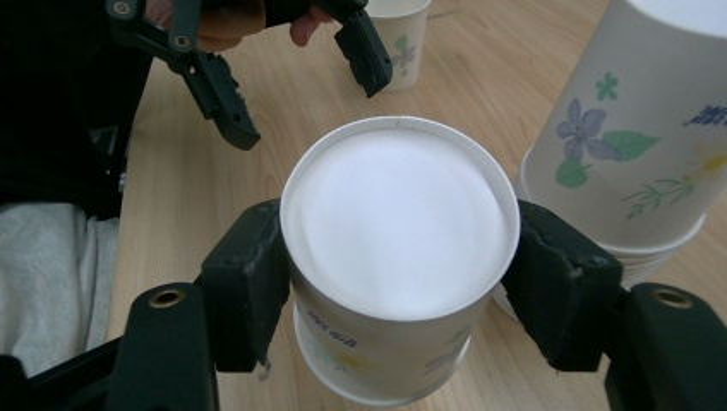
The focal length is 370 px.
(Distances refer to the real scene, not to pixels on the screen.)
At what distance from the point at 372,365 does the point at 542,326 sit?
0.039 metres

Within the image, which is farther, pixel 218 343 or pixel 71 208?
pixel 71 208

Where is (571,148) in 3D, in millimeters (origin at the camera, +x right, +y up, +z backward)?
(74, 20, -131)

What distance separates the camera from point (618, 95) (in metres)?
0.111

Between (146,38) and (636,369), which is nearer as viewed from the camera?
(636,369)

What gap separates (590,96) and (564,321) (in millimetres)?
84

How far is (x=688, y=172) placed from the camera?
0.375 ft

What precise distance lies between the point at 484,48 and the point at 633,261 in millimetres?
319

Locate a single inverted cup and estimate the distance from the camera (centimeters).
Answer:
(398,223), 8.6 centimeters

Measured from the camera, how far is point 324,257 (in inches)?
3.23

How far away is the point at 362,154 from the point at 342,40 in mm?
135

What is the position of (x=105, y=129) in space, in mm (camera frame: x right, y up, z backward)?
(-283, 83, -406)

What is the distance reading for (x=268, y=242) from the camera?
0.252ft

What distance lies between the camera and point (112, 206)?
354 mm

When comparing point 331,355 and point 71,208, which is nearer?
point 331,355

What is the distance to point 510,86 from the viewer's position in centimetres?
35.8

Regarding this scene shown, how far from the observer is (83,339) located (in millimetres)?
245

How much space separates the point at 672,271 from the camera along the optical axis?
0.231 m
